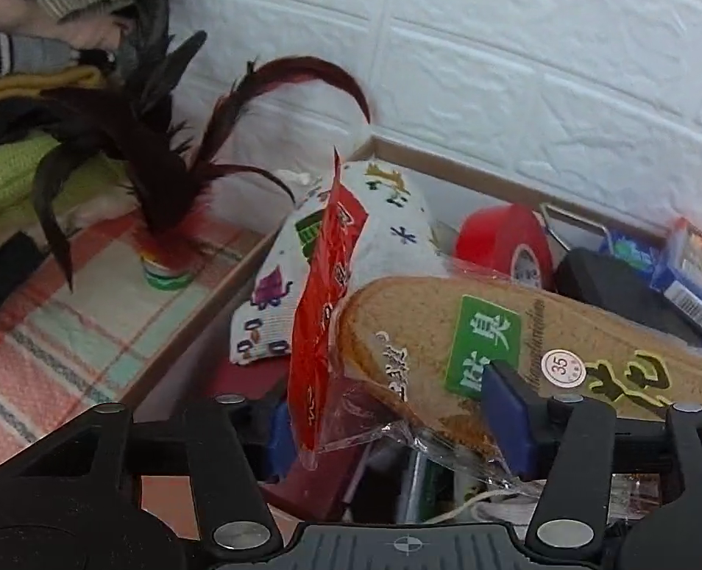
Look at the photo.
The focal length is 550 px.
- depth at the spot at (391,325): 16.7 centimetres
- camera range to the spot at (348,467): 19.5 centimetres
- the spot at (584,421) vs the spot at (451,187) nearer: the spot at (584,421)
